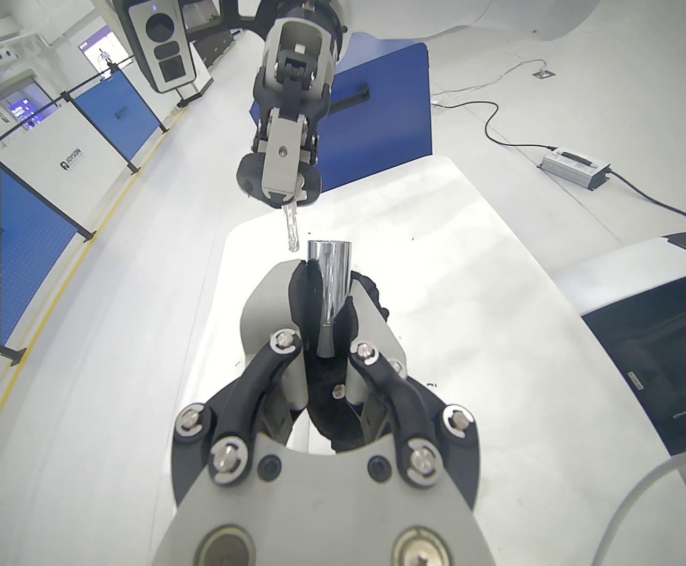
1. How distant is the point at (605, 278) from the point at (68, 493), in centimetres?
roughly 222.2 cm
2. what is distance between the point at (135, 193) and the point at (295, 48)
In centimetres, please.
roughly 389.7 cm
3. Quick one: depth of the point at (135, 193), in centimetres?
roughly 307.9 cm
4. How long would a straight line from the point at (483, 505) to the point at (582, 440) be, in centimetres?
roughly 12.5 cm
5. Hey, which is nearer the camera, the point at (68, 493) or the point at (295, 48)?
the point at (295, 48)
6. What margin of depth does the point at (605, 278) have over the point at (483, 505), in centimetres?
roughly 31.8 cm
